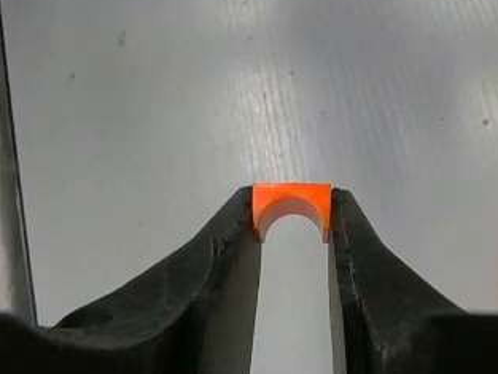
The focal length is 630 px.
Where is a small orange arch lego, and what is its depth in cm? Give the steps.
Pixel: (274, 199)
Opposite edges: (253, 212), (330, 212)
Apparent span = 330 − 253 = 77 px
Physical span ≈ 1.6 cm
Depth = focal length × physical span ÷ apparent span = 630 × 1.6 ÷ 77 = 13.1 cm
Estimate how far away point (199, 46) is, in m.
0.374
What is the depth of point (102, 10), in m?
0.394
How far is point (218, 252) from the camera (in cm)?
10.2
